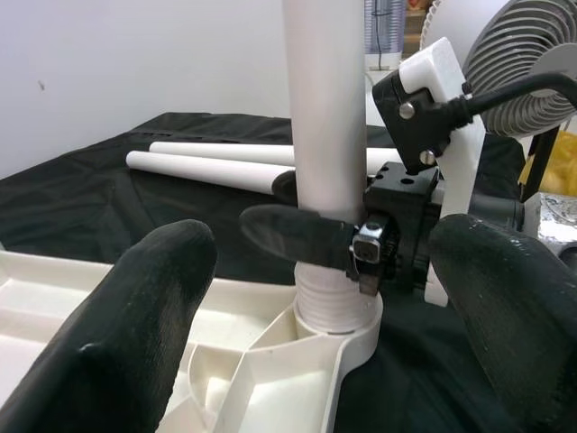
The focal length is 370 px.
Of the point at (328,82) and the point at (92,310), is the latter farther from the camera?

No.

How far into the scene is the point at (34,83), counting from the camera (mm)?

Close to 486 mm.

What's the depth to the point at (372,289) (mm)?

Roughly 196 mm from the viewpoint.

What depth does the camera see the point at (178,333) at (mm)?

That's 73 mm.

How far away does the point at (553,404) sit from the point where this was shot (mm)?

It's 61 mm away.

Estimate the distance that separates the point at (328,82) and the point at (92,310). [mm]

Somewhere around 150 mm.

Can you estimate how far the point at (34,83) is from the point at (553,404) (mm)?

Around 622 mm.

